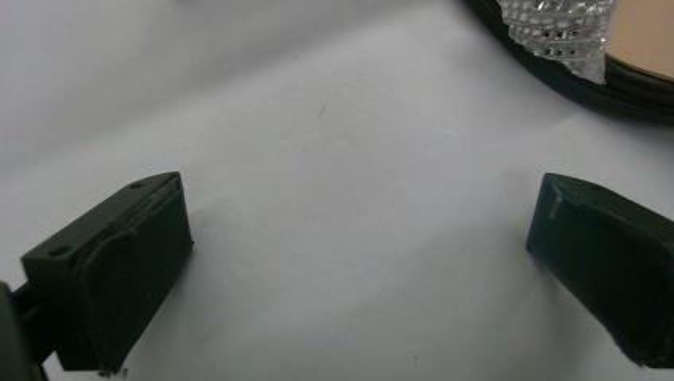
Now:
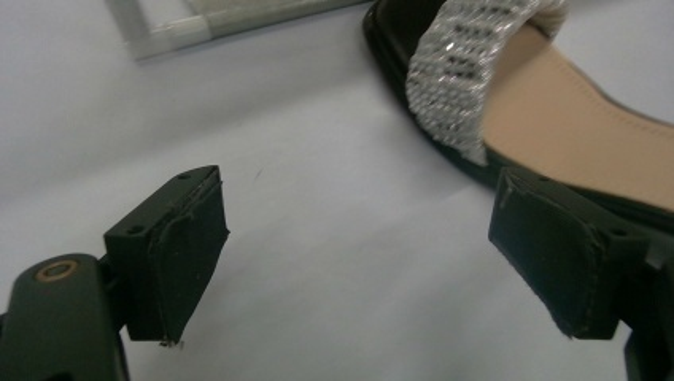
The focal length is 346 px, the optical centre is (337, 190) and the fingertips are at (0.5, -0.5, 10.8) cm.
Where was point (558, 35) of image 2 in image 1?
out of view
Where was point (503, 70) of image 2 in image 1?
out of view
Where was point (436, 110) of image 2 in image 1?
[542, 12]
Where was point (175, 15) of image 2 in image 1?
out of view
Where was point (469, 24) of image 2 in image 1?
out of view
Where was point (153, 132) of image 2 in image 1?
[199, 73]
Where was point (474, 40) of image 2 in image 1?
out of view
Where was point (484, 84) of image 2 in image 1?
out of view
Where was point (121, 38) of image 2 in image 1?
out of view
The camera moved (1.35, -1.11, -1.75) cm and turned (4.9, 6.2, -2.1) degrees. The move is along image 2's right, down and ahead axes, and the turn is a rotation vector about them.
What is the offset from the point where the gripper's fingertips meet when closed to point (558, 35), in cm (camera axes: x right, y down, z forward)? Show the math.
In image 1: out of view, so can't triangulate
Depth ≈ 19.7 cm
Right of the camera ≈ 12.8 cm
Down from the camera ≈ -8.9 cm
From the fingertips = (right, down, depth) - fingertips = (12.8, -8.9, 19.7) - (0.5, -0.5, 10.8) = (12.3, -8.4, 8.9) cm
Would the fingertips close on that exact spot? no
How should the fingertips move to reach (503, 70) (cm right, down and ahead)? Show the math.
In image 1: out of view, so can't triangulate
Depth ≈ 16.4 cm
Right of the camera = (x - centre x) · depth / focal length = (503 - 337) · 16.4 / 346 = 7.9 cm
Down from the camera = (y - centre y) · depth / focal length = (70 - 190) · 16.4 / 346 = -5.7 cm
From the fingertips = (right, down, depth) - fingertips = (7.9, -5.7, 16.4) - (0.5, -0.5, 10.8) = (7.4, -5.2, 5.6) cm
Would the fingertips close on that exact spot? no
